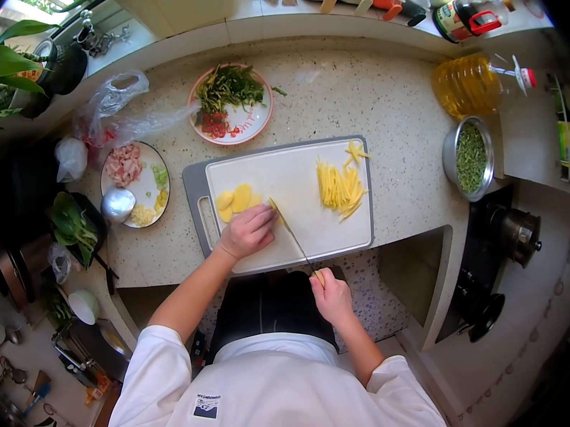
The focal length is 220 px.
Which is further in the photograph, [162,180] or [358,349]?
[162,180]

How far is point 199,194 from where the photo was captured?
1.524ft

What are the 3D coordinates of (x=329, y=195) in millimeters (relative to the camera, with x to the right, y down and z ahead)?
(99, -41, 490)

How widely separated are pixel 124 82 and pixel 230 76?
0.814 feet

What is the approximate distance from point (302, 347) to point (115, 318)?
2.088 ft

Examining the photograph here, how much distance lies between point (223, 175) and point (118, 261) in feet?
1.36

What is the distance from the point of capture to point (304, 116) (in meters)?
0.46

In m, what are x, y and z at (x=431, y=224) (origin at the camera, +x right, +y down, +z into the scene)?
(0.463, 0.036, 0.579)

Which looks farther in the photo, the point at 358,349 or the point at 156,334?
the point at 358,349

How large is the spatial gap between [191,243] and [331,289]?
342mm

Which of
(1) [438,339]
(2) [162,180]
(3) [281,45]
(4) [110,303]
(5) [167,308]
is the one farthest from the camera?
(1) [438,339]

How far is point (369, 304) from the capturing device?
161.8cm

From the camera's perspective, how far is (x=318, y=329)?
1.829 ft

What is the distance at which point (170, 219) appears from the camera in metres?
0.49

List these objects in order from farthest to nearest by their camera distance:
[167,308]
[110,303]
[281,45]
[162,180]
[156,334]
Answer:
[110,303]
[162,180]
[281,45]
[167,308]
[156,334]

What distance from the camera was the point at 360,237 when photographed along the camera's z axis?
0.54 metres

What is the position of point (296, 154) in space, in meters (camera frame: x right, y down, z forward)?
(0.027, -0.130, 0.474)

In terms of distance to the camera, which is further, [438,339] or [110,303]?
[438,339]

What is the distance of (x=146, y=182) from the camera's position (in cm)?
44.4

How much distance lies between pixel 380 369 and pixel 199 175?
0.57 meters

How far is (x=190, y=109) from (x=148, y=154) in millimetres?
157

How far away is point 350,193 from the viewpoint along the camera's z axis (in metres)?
0.50

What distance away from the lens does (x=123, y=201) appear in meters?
0.48
